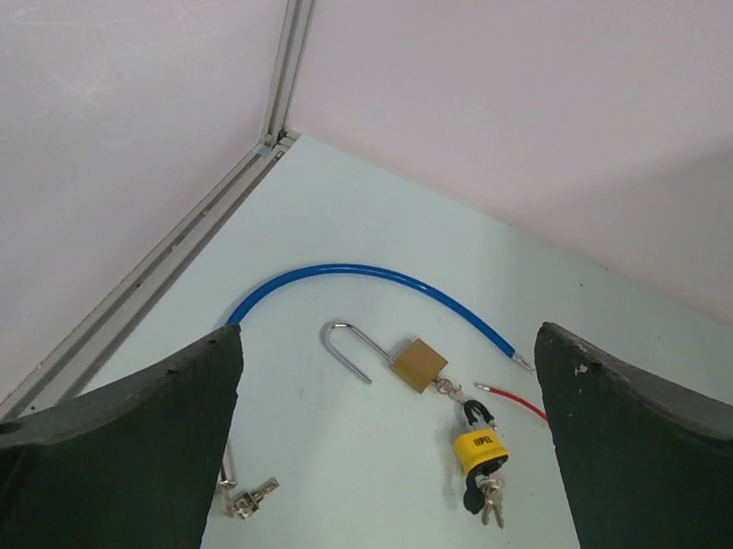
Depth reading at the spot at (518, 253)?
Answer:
Approximately 79.1cm
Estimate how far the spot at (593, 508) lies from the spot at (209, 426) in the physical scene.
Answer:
Approximately 9.1cm
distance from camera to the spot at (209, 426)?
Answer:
Approximately 12.3cm
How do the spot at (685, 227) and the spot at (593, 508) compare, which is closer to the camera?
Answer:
The spot at (593, 508)
